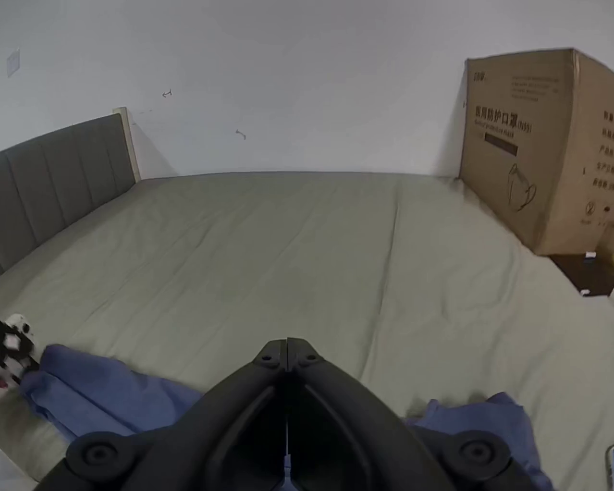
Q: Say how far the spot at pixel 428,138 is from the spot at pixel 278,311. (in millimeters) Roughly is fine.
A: 942mm
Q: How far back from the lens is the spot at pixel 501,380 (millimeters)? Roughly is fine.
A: 287mm
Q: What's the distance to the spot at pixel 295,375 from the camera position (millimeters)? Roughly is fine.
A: 85mm
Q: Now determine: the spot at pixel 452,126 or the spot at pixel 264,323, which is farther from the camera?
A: The spot at pixel 452,126
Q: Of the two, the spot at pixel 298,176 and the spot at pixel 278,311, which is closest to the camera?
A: The spot at pixel 278,311
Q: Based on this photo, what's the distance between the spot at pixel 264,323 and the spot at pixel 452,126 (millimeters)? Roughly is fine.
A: 1040mm
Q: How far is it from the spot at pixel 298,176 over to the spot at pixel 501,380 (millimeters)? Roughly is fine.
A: 933mm
